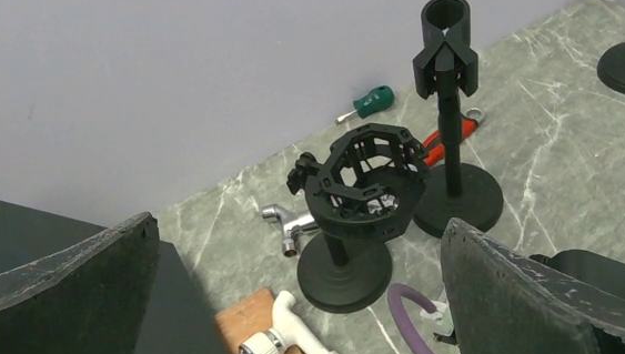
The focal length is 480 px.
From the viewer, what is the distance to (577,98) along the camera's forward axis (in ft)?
2.108

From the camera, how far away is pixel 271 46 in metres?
0.619

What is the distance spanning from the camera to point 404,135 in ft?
1.292

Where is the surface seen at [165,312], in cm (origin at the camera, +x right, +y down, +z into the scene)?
(-14.7, 13.6, 48.5)

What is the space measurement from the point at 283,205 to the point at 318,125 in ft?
0.484

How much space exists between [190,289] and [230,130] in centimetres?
22.7

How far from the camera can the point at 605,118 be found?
60.7cm

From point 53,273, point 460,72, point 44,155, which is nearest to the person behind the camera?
point 53,273

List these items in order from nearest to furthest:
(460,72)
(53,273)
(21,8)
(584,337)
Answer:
(584,337) → (53,273) → (460,72) → (21,8)

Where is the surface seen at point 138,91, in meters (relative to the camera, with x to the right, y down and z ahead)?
(-0.212, -0.104, 0.585)

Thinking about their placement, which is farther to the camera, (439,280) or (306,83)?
(306,83)

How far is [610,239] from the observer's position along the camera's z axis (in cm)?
50.1

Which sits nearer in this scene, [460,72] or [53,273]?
[53,273]

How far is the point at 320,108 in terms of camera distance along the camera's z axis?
2.323 ft

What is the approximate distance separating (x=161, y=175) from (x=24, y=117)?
0.182 meters

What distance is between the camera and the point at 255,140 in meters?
0.695

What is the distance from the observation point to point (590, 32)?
725mm

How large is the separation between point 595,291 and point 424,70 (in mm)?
332

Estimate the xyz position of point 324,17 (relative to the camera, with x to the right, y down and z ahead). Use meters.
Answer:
(0.016, -0.210, 0.625)

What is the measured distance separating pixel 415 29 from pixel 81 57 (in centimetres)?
44.7

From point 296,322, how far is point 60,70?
1.250 feet

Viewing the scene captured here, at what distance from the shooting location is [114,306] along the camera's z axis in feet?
0.386

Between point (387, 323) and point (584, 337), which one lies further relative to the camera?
point (387, 323)
